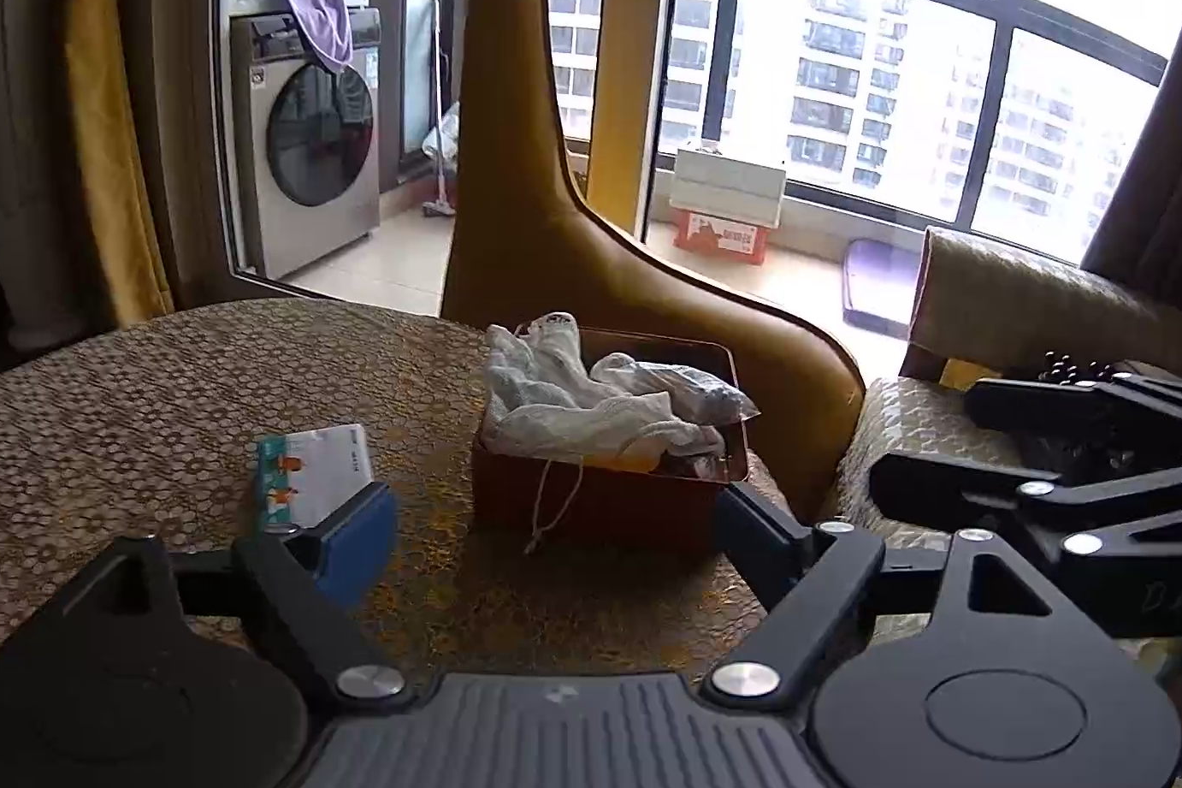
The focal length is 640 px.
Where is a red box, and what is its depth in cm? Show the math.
Location: (710, 234)
Endpoints: (677, 228), (765, 246)
Size in pixels = sqrt((765 - 677)**2 + (246 - 228)**2) = 90 px
True size ~ 34.1 cm
Depth = focal length * true size / size in pixels = 640 * 34.1 / 90 = 242.5 cm
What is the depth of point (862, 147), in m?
2.258
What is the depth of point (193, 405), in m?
0.508
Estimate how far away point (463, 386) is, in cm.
57.1
